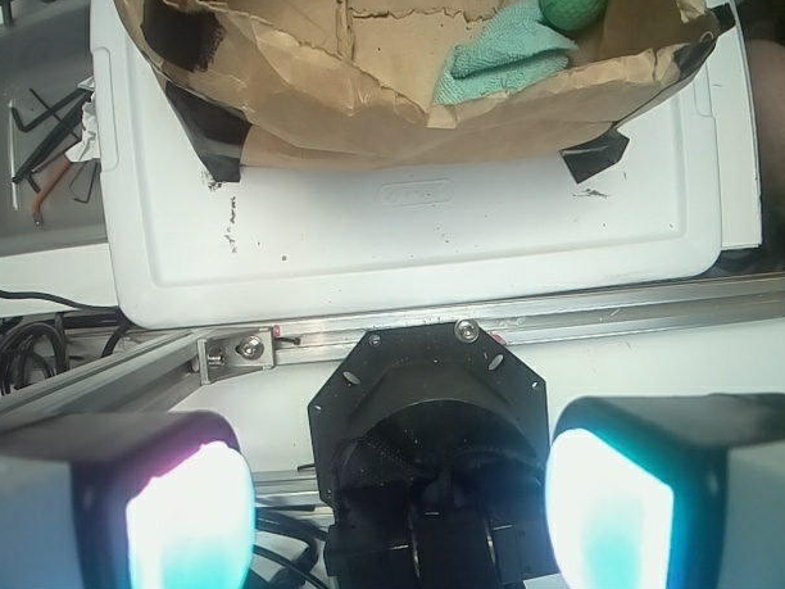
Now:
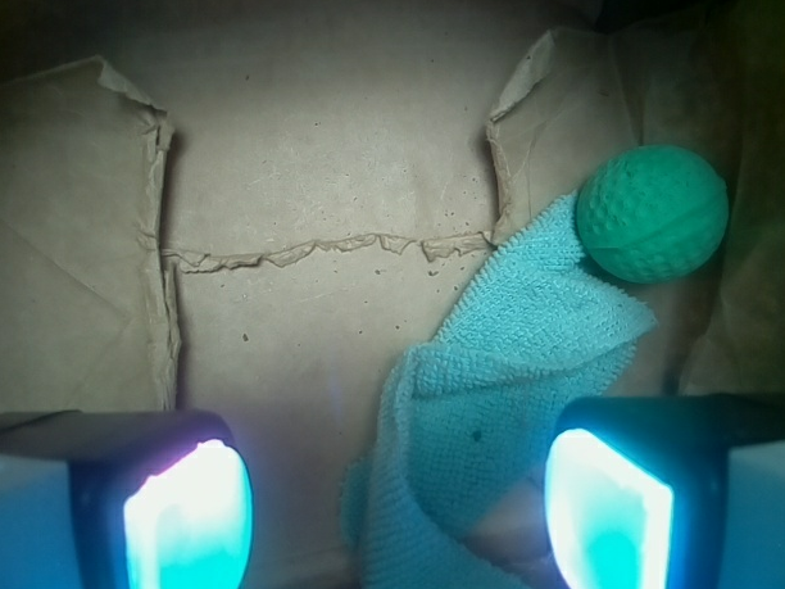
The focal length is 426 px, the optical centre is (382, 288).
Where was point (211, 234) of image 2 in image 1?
[366, 1]
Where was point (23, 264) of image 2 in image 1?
[282, 10]
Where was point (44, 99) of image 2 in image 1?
out of view
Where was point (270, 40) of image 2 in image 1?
out of view
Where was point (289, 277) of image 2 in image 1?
[400, 22]
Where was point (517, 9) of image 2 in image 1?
out of view
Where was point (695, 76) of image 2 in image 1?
out of view
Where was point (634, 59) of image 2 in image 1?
out of view
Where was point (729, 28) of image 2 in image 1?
out of view
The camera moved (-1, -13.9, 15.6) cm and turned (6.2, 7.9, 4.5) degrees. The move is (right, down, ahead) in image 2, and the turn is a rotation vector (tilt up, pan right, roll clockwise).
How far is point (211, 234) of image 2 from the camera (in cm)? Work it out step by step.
In image 1: (366, 1)
Lens distortion: too large to triangulate
Depth ≈ 12.5 cm
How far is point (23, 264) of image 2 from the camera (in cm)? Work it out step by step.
In image 1: (282, 10)
Lens distortion: too large to triangulate
Depth ≈ 11.7 cm
